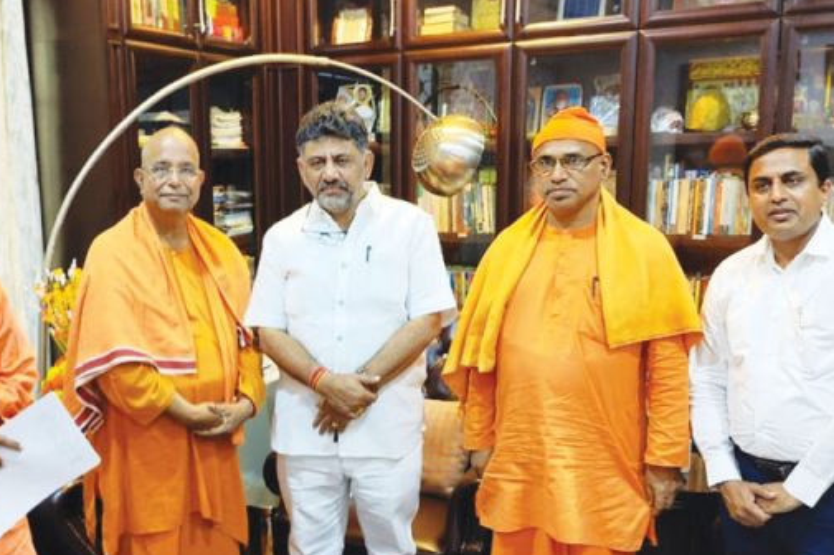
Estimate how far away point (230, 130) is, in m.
3.88
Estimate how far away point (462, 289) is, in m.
3.93
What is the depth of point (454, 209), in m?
3.89
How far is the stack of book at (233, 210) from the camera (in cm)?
394.3
